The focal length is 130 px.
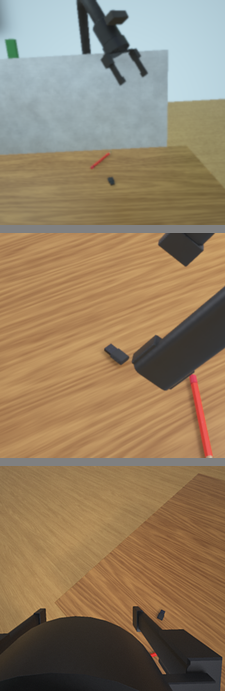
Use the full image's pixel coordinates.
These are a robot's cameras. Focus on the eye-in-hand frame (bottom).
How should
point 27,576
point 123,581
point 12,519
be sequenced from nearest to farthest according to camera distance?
point 123,581
point 27,576
point 12,519

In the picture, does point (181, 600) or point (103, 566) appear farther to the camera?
point (103, 566)

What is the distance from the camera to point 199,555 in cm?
49.3

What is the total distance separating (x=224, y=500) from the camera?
0.610 meters

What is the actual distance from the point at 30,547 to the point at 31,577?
441 mm

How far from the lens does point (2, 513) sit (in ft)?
5.899

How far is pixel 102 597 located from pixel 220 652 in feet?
1.108

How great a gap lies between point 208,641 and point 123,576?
0.938 feet

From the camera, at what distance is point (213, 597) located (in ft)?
1.405

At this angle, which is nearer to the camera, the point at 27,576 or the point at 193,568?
the point at 193,568

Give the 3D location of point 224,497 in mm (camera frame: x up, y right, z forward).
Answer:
(346, 475, 619)

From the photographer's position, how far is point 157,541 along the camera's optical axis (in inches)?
20.69

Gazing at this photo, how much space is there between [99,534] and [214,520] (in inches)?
45.66

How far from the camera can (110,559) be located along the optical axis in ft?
1.627

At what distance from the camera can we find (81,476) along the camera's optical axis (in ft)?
6.953

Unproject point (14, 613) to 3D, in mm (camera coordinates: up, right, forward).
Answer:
(-334, -933, 1143)

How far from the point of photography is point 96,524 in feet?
5.290
